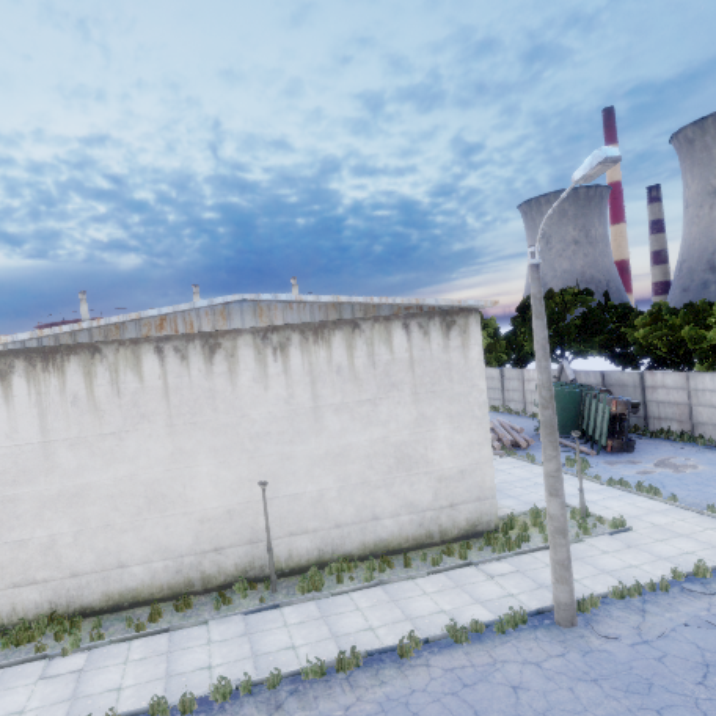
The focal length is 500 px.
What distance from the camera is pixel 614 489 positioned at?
72.8 ft

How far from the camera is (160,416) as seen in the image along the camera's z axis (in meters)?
14.5

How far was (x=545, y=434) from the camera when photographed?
12.2 m

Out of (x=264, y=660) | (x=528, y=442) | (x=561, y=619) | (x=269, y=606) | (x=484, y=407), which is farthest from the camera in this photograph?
(x=528, y=442)

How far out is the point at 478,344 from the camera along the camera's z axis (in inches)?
708

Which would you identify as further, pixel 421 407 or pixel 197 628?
pixel 421 407

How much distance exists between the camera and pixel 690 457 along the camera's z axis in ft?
85.8

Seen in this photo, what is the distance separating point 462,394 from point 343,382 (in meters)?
4.32

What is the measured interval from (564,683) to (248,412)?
10236 millimetres

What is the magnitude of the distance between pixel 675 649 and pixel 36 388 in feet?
55.3

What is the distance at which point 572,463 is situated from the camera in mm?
25779

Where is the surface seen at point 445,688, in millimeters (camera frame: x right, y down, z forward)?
(1716, 6745, 10317)

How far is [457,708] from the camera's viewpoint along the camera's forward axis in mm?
9734

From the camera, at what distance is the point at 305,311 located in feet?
52.5

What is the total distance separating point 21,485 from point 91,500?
1940 mm

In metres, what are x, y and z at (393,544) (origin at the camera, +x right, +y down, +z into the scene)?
(1.10, 6.27, 16.90)

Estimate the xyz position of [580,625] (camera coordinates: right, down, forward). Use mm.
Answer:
(5159, 6351, 12324)

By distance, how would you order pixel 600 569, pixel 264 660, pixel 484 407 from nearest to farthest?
1. pixel 264 660
2. pixel 600 569
3. pixel 484 407

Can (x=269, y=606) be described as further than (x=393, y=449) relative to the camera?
No

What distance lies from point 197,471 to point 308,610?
5.11m

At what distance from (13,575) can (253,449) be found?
756cm

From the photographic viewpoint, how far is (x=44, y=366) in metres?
13.5
